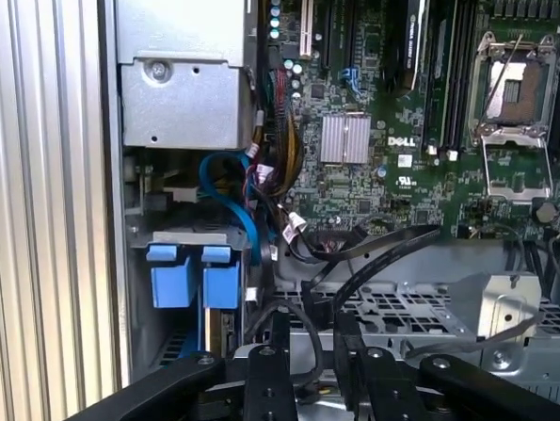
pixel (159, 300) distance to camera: 22.7 centimetres.
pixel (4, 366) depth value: 39.7 centimetres.
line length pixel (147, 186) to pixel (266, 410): 18.2 centimetres.
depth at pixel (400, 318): 32.7 centimetres.
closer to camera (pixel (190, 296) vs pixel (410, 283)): Pixel (190, 296).
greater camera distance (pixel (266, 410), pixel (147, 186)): Pixel (147, 186).
